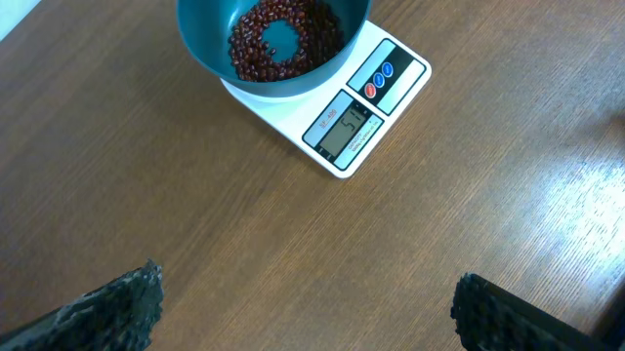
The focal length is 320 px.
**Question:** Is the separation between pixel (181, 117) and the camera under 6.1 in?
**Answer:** No

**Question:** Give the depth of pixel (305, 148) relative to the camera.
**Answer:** 320 mm from the camera.

